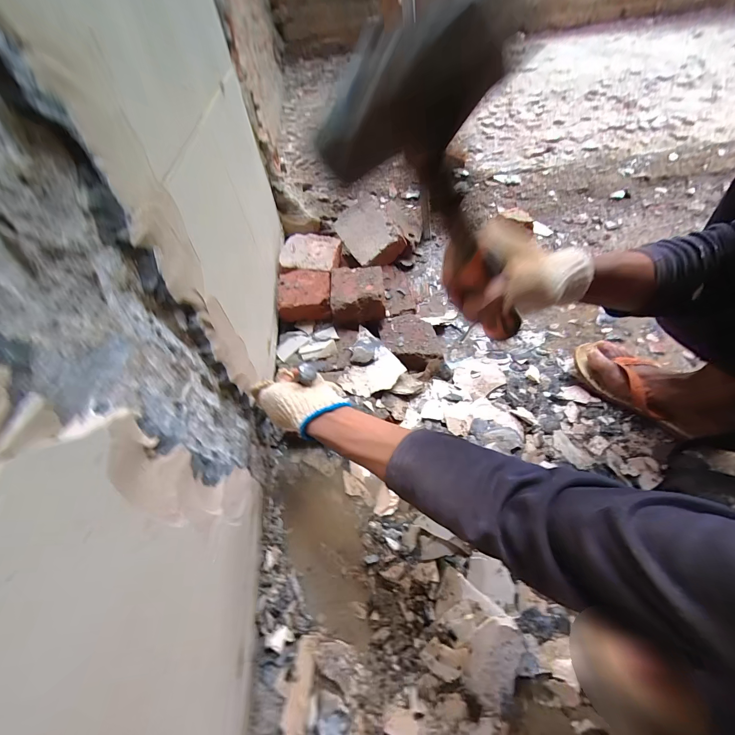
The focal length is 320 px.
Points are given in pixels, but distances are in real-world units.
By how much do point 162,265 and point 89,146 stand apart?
9.1 centimetres

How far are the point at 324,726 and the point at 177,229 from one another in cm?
53.4

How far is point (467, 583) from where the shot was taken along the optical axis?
0.387 metres

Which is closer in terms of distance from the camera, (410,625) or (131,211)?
(131,211)

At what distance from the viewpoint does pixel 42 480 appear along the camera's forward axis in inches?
6.19

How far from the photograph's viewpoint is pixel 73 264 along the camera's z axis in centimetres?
21.3

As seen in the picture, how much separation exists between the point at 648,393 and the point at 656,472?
11.7 centimetres

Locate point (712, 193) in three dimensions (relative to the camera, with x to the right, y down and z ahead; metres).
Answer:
(0.897, -0.452, 0.833)

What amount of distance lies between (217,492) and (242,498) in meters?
0.056

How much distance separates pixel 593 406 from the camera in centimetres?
53.8

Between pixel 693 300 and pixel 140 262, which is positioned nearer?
pixel 140 262

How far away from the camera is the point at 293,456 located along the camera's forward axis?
0.534 m

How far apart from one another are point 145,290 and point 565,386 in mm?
618

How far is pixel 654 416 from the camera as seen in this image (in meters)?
0.499

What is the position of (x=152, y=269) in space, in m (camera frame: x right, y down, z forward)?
(-0.187, -0.085, 0.279)

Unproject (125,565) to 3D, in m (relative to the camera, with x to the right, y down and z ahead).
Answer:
(-0.154, 0.126, 0.204)

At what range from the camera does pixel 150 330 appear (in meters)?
0.275

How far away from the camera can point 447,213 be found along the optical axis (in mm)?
194

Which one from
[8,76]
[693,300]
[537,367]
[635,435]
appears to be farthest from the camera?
[537,367]

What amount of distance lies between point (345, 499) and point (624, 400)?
480mm

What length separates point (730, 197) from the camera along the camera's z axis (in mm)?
355

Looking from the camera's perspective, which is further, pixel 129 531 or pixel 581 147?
pixel 581 147

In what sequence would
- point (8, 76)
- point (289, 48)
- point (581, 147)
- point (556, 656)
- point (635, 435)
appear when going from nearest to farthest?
point (8, 76) < point (556, 656) < point (635, 435) < point (581, 147) < point (289, 48)
